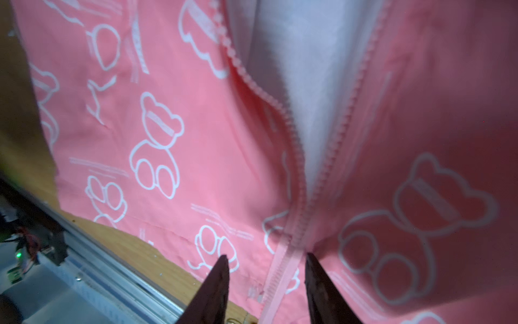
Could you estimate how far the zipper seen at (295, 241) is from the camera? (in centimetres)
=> 10 centimeters
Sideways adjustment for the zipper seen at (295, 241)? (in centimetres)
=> right: 2 centimeters
